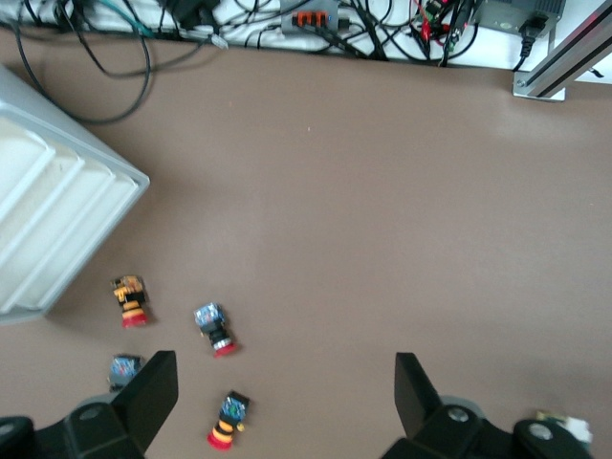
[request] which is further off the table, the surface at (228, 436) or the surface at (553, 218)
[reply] the surface at (228, 436)
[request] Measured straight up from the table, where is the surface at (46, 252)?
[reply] roughly 8.8 cm
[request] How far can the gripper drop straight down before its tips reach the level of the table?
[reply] roughly 42.1 cm
